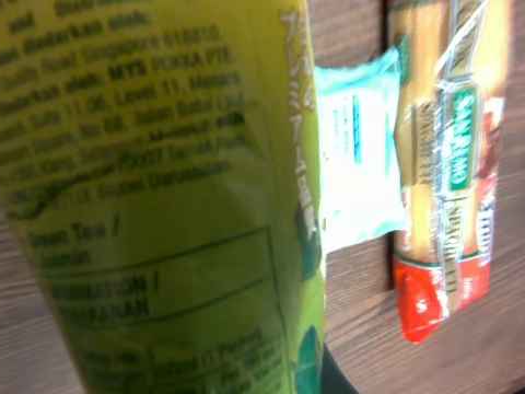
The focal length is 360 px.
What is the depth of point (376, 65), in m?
0.230
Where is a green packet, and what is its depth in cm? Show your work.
Position in the image: (362, 212)
Opposite edges: (356, 66), (364, 240)
Size in the image = sqrt((364 - 356)^2 + (240 - 66)^2) = 174 px
Real size ≈ 12.1 cm
Distance from the camera = focal length * real size / size in the image = 360 * 12.1 / 174 = 25.0 cm
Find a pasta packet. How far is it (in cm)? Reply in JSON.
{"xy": [450, 33], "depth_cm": 20.9}
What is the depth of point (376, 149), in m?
0.227
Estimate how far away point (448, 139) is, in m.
0.229
